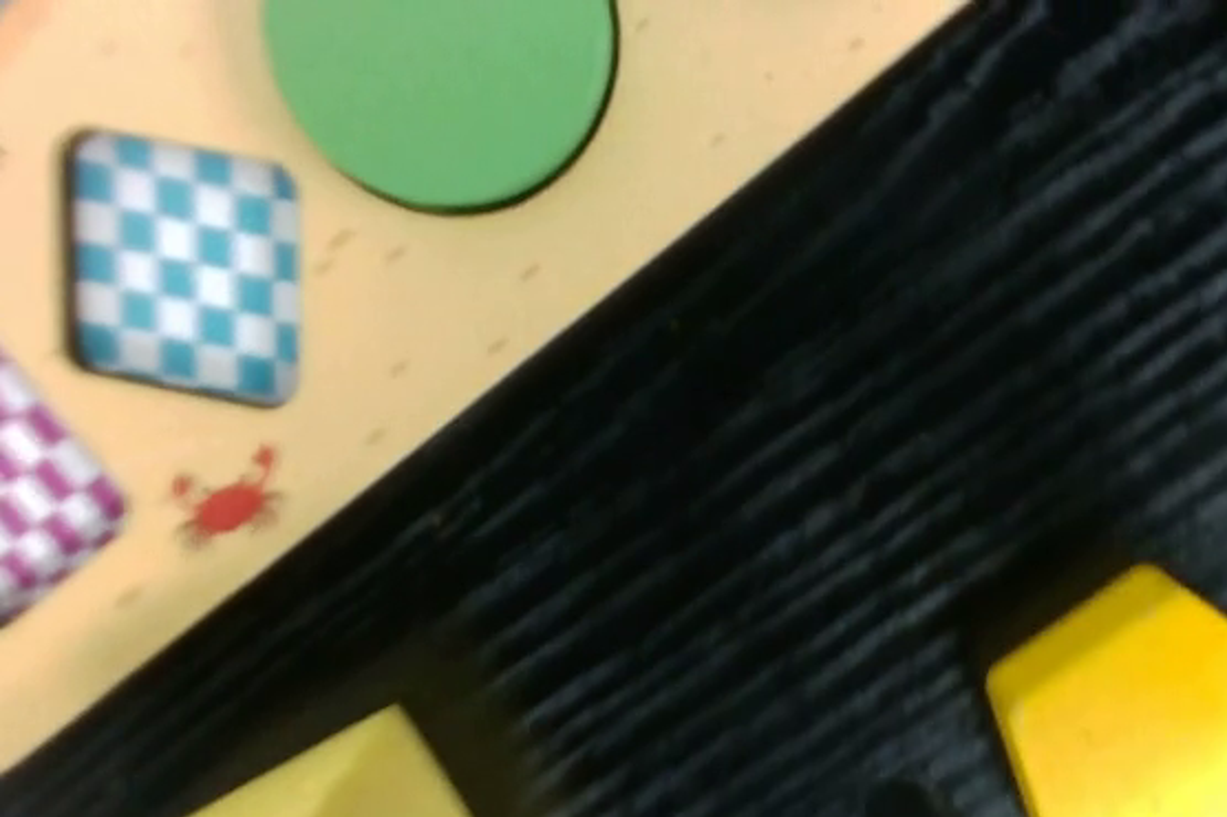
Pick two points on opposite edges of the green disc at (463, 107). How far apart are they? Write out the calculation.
Real span ~ 3.3 cm
Opposite edges: (290, 107), (605, 107)
Span in pixels = 605 - 290 = 315 px
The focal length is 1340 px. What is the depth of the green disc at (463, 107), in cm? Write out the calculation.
Distance = focal length * real span / span in pixels = 1340 * 3.3 / 315 = 14.0 cm
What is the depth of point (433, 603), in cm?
15.9
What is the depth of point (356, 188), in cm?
15.2
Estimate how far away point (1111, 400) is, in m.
0.153
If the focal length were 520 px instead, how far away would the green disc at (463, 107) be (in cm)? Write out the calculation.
Distance = focal length * real span / span in pixels = 520 * 3.3 / 315 = 5.4 cm
